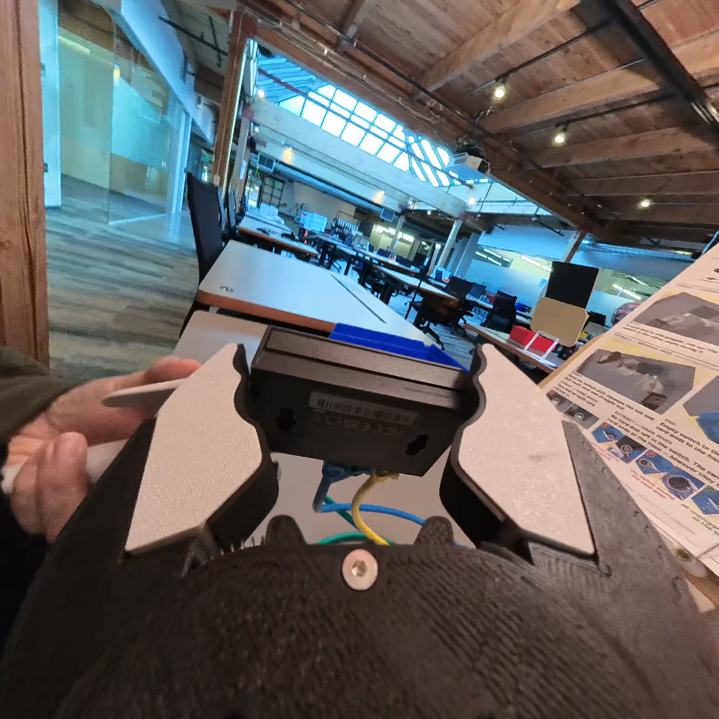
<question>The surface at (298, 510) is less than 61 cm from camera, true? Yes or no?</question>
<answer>Yes</answer>
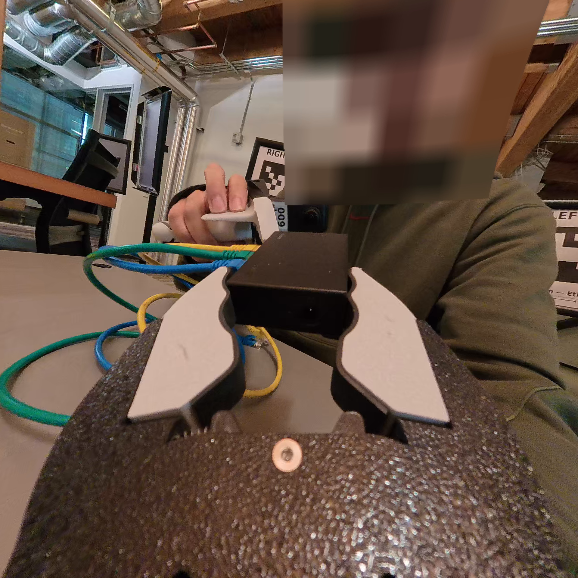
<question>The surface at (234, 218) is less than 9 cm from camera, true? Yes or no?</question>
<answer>No</answer>
